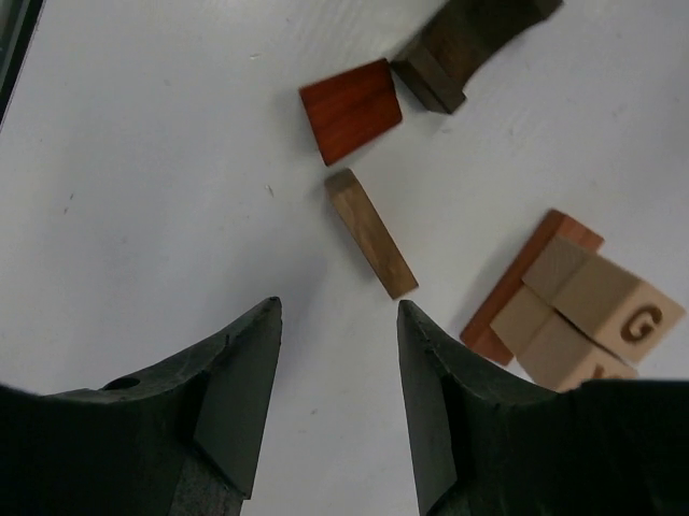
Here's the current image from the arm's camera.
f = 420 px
**Question:** Which of the dark brown block @ [473, 42] and the spot at [327, 455] is the camera farther from? Tell me briefly.
**Answer:** It would be the spot at [327, 455].

**Question:** Can you tell me which is farther away, the spot at [210, 209] or the spot at [446, 415]? Tell me briefly.
**Answer:** The spot at [210, 209], it's more distant.

**Question:** How long would a straight line from the dark brown block @ [473, 42] to the tan slim block @ [371, 233] be? Measure in metres. Roughly is fine. Tell me briefly.
**Answer:** It's about 0.09 m.

**Question:** How much distance lies between the spot at [446, 415] and the red wedge @ [350, 110], point to point? Measure in metres. Roughly is fine. Tell me briefly.
**Answer:** The distance is about 0.13 m.

**Question:** At what distance from the camera does the tan slim block @ [371, 233] appear? Measure in metres. Roughly is fine. Tell me briefly.
**Answer:** Close to 0.18 m.

**Question:** Is the spot at [467, 237] nearer to the camera than the red wedge @ [350, 110], or the other way round? Tell me briefly.
**Answer:** Should be the red wedge @ [350, 110].

**Question:** how far between the spot at [168, 378] and the spot at [327, 455]
Measure in metres. Roughly is fine. Tell me briefly.
**Answer:** Just about 0.22 m.

